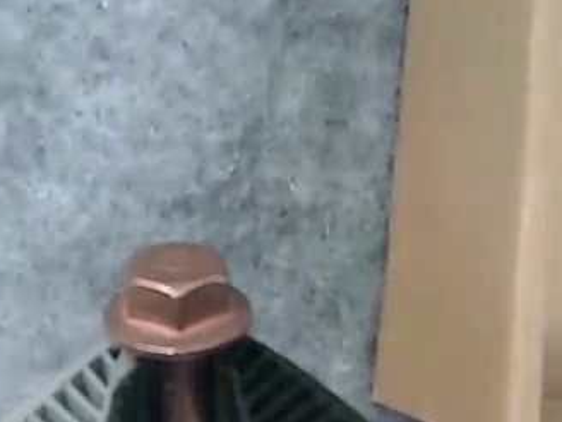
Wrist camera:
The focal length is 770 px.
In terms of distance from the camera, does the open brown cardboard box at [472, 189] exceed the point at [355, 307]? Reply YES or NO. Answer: NO.
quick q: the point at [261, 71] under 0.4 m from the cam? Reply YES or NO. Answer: YES.
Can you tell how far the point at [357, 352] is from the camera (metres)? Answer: I'd estimate 0.154 m.
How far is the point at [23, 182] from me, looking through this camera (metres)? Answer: Looks like 0.136 m.
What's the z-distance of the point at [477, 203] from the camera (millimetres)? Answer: 128 mm or so.
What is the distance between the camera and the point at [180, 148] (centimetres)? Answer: The depth is 14.6 cm.
